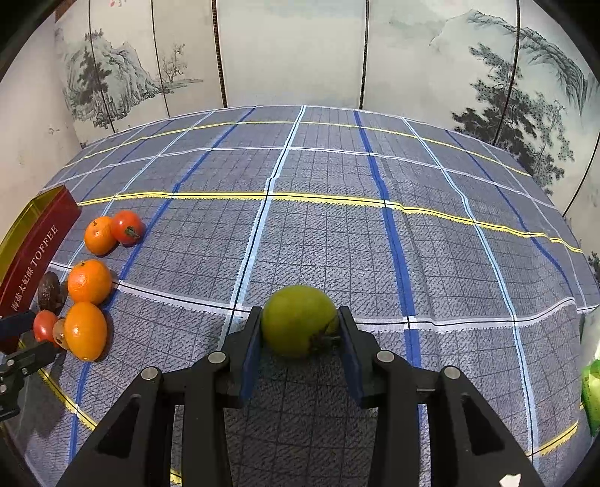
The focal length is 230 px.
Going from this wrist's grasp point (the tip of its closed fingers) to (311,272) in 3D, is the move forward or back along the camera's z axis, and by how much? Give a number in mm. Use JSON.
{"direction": "forward", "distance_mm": 21}

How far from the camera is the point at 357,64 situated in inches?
21.16

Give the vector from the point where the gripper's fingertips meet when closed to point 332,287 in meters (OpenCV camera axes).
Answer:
(0.021, -0.016, 0.013)

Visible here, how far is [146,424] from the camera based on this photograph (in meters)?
0.041

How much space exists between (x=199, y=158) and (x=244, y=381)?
0.918 ft

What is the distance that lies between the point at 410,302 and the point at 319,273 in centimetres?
6.2

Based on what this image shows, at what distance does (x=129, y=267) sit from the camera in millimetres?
153

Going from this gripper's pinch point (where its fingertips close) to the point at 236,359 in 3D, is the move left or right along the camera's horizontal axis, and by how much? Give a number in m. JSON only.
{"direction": "left", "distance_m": 0.024}

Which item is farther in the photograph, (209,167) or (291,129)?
(291,129)

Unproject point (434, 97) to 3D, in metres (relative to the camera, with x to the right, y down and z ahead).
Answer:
(0.443, -0.509, 0.518)

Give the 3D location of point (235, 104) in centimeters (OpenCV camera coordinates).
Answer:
(-23.4, -56.2, 70.9)

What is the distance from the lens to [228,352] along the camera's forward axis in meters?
0.081

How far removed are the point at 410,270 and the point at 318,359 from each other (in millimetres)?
88

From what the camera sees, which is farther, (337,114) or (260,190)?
(337,114)

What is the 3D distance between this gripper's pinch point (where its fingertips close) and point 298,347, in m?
0.030

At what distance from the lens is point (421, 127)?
0.363m

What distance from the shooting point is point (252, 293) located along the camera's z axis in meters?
0.140

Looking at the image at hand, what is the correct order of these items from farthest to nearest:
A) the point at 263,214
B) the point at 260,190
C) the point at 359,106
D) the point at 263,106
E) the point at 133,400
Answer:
the point at 359,106 → the point at 263,106 → the point at 260,190 → the point at 263,214 → the point at 133,400

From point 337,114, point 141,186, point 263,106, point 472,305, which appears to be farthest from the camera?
point 263,106

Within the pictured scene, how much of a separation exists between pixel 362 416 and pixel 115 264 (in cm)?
21.4

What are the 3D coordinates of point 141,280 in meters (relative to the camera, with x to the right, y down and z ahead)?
(-0.119, 0.019, 0.146)

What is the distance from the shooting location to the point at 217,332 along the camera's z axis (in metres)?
0.123

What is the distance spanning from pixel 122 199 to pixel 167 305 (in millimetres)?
184

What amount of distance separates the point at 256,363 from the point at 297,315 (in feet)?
0.092

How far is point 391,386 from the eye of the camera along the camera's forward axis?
0.060m

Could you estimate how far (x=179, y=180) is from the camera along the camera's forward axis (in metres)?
0.231
